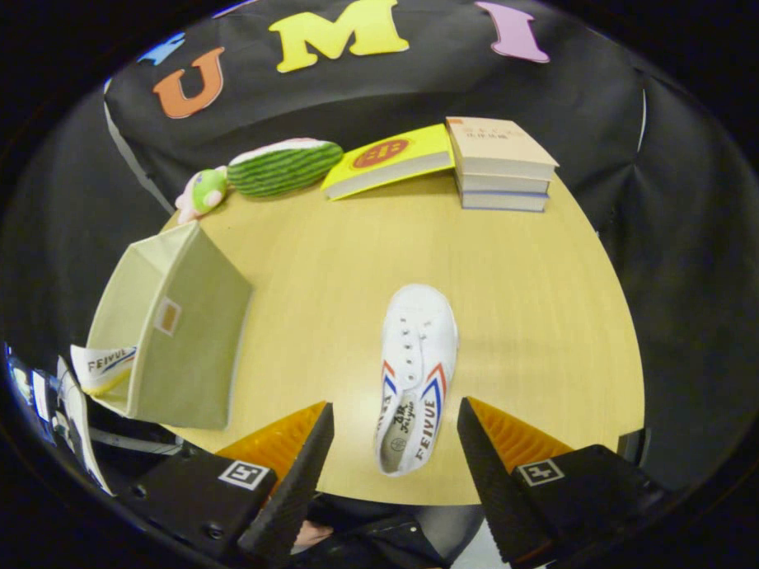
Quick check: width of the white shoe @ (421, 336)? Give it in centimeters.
About 6.9 centimeters.
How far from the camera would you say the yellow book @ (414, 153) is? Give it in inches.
About 16.6 inches.
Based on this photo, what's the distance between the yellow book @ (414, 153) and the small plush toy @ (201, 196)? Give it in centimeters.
About 54.2 centimeters.
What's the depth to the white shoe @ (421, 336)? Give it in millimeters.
About 279 millimeters.
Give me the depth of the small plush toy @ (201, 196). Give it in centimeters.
About 49.8 centimeters.
